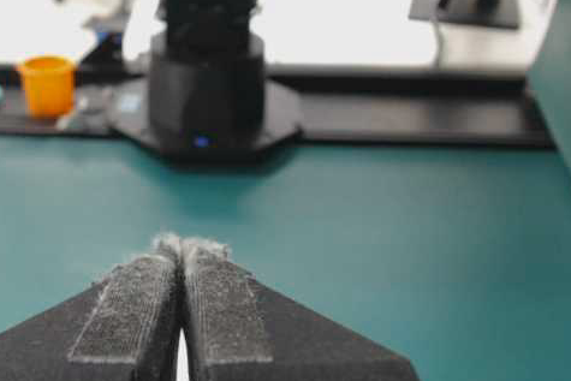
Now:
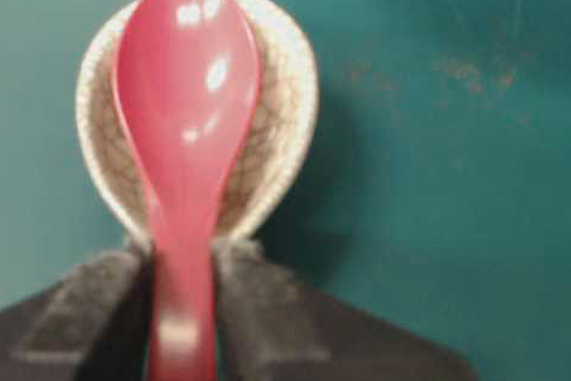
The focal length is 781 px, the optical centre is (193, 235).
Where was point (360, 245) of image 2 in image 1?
out of view
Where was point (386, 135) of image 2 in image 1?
out of view
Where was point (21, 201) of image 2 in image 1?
out of view
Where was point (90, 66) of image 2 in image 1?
out of view
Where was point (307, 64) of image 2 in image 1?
out of view
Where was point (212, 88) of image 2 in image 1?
out of view
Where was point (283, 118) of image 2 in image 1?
out of view
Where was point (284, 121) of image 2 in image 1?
out of view
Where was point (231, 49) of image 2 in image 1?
out of view
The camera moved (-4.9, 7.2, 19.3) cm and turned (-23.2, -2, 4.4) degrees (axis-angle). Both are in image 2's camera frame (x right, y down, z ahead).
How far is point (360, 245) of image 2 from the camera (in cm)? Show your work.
Match in image 1: out of view, so can't triangulate
Depth by eye ≈ 20.7 cm
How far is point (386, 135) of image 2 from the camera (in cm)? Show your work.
Match in image 1: out of view, so can't triangulate
Depth by eye ≈ 22.6 cm
